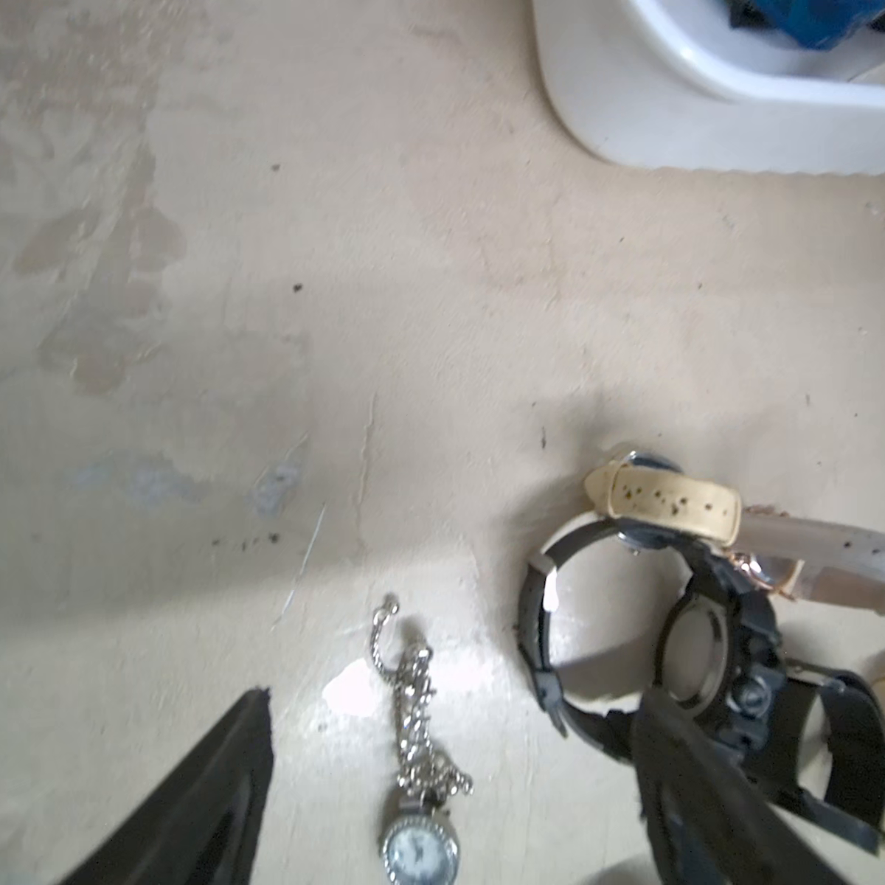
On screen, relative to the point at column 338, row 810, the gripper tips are higher.
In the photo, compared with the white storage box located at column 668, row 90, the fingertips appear lower.
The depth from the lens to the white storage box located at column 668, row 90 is 14 cm.
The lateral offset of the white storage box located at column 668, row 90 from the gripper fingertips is 6 cm to the right.
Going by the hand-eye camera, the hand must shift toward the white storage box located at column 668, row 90 up.
